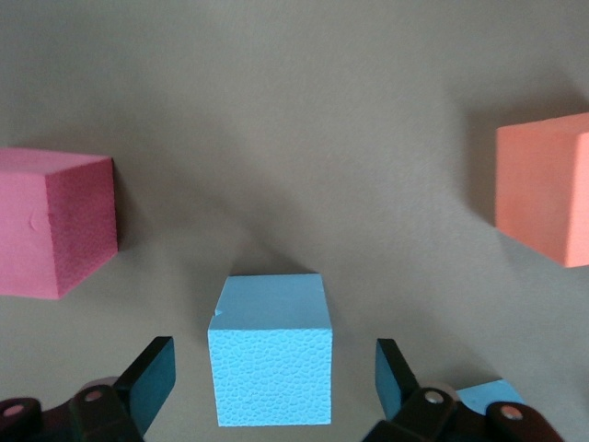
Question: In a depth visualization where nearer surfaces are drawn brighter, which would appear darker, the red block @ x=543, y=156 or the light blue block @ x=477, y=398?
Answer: the light blue block

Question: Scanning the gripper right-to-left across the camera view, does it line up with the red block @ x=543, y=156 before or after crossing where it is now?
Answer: before

